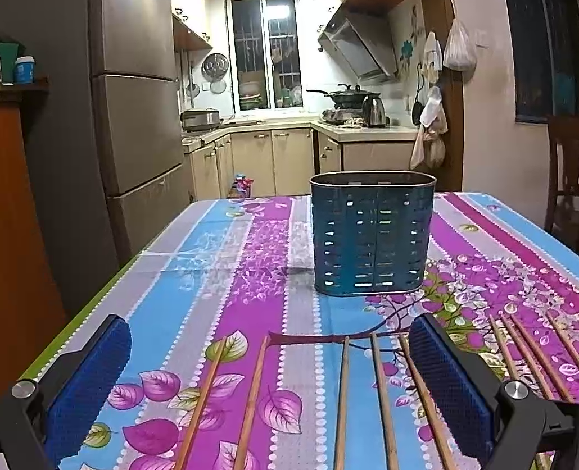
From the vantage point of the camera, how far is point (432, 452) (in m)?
0.208

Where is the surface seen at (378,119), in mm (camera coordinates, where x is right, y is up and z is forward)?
(578, 736, 2096)

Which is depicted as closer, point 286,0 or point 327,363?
point 327,363

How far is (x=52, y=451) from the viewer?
0.055m

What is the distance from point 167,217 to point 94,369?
1178 millimetres

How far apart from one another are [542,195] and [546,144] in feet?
0.987

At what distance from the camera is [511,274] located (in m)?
0.429

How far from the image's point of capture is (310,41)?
3.283 meters

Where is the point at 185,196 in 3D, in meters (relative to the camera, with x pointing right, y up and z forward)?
(-0.433, 0.159, 1.392)

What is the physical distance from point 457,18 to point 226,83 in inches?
101.60

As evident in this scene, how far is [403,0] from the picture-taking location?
1.769 metres

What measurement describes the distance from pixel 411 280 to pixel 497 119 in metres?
1.533

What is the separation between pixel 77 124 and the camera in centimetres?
80.9

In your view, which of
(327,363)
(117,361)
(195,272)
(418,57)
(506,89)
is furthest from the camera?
(418,57)

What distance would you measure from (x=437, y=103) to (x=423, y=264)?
4.641 feet

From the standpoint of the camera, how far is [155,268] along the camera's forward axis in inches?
20.45

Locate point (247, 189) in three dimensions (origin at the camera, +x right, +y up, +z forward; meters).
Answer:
(-0.374, 0.402, 3.035)

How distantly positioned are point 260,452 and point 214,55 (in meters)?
3.678

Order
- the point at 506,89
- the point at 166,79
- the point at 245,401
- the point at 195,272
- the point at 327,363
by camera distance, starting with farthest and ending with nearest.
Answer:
the point at 506,89
the point at 166,79
the point at 195,272
the point at 327,363
the point at 245,401

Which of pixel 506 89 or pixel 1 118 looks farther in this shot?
pixel 506 89

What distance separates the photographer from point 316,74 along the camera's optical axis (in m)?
3.386

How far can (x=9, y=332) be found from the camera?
0.655 meters

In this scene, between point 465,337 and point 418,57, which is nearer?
point 465,337
